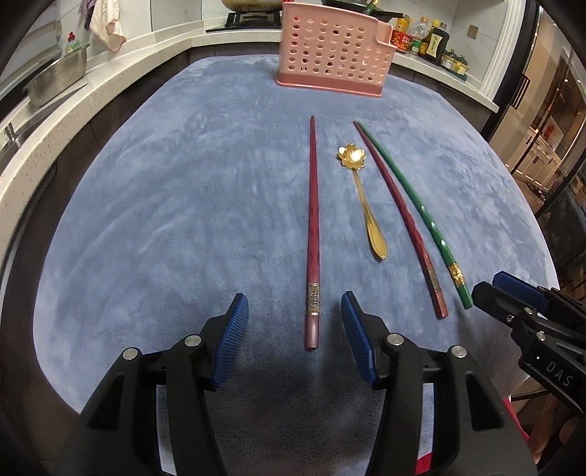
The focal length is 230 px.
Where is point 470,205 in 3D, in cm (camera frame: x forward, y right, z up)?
(19.9, 20.5, 3.8)

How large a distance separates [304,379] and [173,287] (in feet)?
0.321

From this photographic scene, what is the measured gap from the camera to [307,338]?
119mm

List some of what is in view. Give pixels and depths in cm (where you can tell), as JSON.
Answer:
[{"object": "steel colander", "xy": [59, 76]}, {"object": "gold flower-bowled spoon", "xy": [361, 193], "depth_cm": 18.3}, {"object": "green chopstick", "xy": [419, 204], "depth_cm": 18.2}]

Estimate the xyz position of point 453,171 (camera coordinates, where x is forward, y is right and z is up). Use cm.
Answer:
(22.9, 20.8, 8.7)

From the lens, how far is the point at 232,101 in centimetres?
25.5

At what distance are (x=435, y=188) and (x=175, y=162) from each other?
0.264 metres

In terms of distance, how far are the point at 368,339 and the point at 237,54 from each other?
810 mm

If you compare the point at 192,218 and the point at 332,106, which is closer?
the point at 192,218

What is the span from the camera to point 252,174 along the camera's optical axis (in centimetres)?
18.2

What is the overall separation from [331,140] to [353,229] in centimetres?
11.4

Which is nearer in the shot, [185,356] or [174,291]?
[185,356]

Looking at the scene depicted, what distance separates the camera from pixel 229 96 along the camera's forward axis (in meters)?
0.264

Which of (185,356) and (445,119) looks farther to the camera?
(445,119)

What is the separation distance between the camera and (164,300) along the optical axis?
122 millimetres

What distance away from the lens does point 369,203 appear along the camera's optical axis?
17.8cm

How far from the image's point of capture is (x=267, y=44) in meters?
0.515

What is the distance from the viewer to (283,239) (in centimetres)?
15.3
